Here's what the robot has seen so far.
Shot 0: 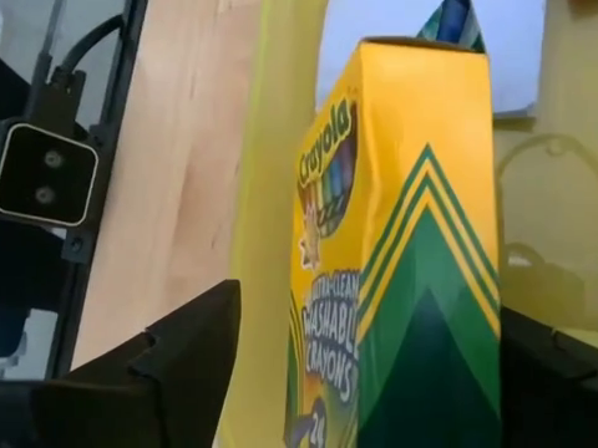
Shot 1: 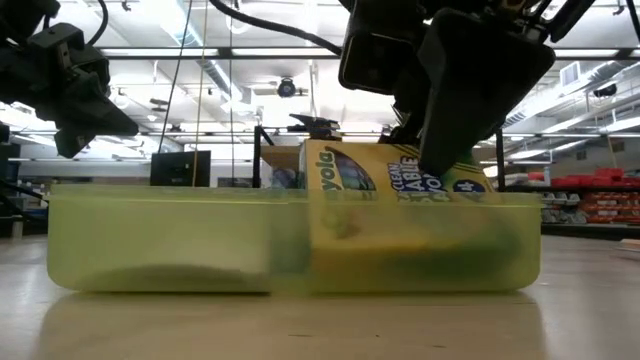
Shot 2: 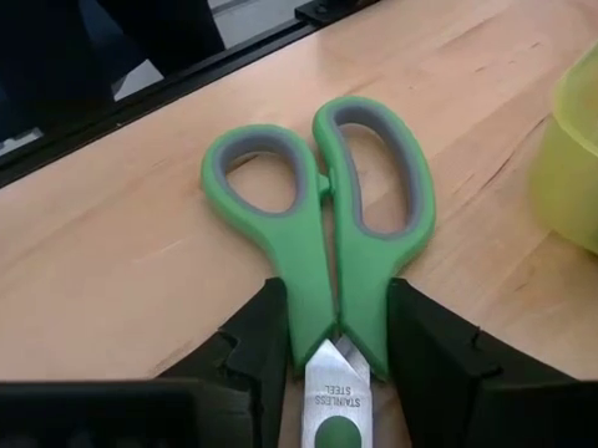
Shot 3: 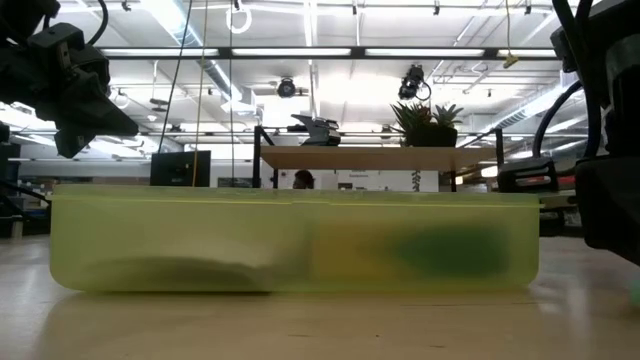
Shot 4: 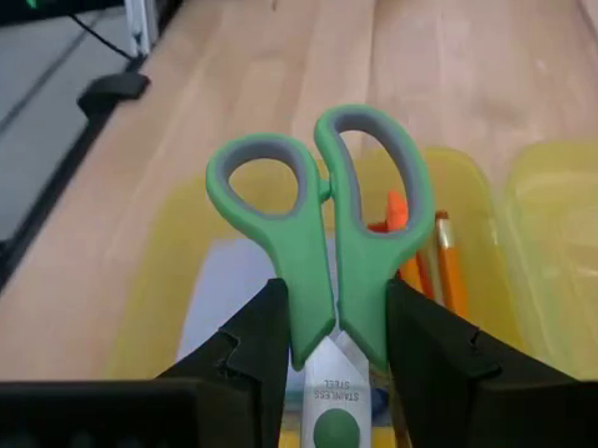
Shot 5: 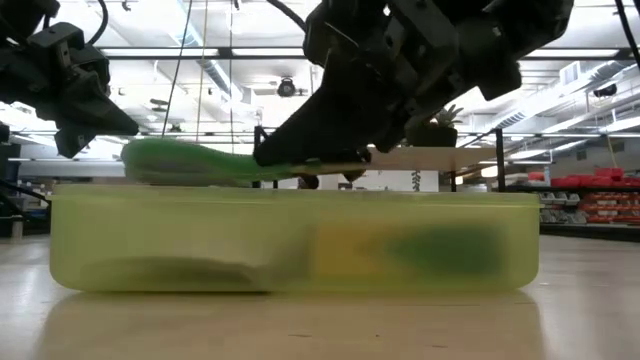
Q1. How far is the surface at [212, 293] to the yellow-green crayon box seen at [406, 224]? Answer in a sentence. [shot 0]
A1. The straight-line distance between the surface at [212, 293] and the yellow-green crayon box seen at [406, 224] is 4.9cm.

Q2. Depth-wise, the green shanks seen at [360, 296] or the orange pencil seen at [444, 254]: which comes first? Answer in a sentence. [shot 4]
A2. Out of the green shanks seen at [360, 296] and the orange pencil seen at [444, 254], closest to the camera is the green shanks.

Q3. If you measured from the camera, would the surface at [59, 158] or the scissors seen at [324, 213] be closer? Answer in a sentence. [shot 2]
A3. Checking the surface at [59, 158] against the scissors seen at [324, 213], the one with less depth is the scissors seen at [324, 213].

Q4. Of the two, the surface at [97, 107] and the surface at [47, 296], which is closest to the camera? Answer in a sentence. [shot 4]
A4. Of the surface at [97, 107] and the surface at [47, 296], the camera is closer to the surface at [47, 296].

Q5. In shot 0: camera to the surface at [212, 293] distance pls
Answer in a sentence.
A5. The surface at [212, 293] is at a depth of 9.4cm.

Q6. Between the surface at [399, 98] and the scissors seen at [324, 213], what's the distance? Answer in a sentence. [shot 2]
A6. The distance from the surface at [399, 98] to the scissors seen at [324, 213] is 7.4cm.

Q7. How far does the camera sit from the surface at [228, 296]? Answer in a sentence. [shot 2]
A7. Looking through the camera, the surface at [228, 296] is about 12.4cm away.

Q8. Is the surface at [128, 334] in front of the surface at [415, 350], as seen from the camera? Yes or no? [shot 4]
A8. no

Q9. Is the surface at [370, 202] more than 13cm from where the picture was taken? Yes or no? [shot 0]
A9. no

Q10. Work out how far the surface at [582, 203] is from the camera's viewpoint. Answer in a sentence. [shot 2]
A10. The camera sees the surface at [582, 203] at a depth of 10.8cm.

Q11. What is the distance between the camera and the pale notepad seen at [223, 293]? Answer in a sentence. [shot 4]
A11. Seen from the camera, the pale notepad seen at [223, 293] lies at a depth of 17.6cm.

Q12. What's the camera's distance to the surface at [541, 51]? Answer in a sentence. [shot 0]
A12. The camera sees the surface at [541, 51] at a depth of 12.8cm.

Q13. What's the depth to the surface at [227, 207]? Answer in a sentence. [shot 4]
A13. From the lens, the surface at [227, 207] is about 13.2cm away.

